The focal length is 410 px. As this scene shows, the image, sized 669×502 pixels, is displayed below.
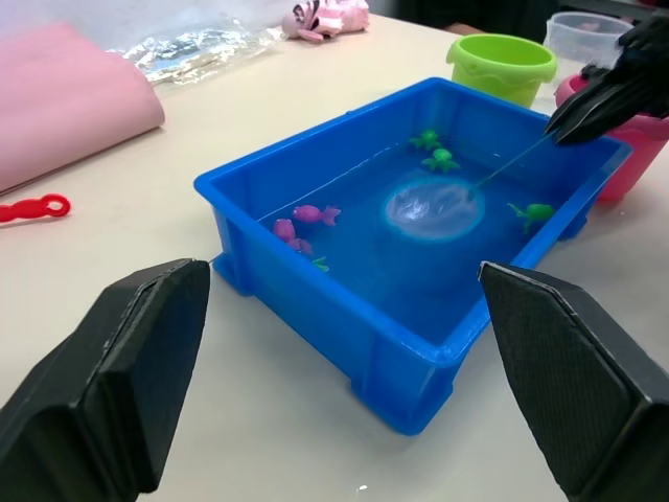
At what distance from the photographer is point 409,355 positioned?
0.18 meters

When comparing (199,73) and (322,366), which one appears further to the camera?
(199,73)

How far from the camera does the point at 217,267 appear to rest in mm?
302

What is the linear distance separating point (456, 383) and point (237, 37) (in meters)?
0.70

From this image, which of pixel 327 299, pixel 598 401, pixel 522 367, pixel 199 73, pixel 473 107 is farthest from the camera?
pixel 199 73

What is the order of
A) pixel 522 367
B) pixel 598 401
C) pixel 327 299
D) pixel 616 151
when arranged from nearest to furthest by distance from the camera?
pixel 598 401
pixel 522 367
pixel 327 299
pixel 616 151

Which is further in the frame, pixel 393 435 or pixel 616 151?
pixel 616 151

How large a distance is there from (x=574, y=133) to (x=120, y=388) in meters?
0.30

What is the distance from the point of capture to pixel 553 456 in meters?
0.07

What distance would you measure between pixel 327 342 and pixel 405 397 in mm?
57

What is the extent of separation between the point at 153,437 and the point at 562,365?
6.9 cm

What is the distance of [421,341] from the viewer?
0.18 m

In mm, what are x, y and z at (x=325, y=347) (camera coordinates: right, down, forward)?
(-2, 60, 253)

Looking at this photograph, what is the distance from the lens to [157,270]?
81 mm

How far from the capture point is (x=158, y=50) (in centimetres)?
65.5

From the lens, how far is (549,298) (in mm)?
72

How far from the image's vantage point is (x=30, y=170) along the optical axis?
40.1 centimetres

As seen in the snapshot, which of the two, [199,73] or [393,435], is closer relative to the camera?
[393,435]

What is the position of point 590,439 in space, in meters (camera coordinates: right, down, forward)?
(0.041, 0.030, 0.063)

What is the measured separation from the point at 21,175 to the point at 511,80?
0.51m

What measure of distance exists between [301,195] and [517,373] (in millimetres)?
272

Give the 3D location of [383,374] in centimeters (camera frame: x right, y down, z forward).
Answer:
(2.8, 6.6, 21.6)

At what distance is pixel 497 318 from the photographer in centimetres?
9.5
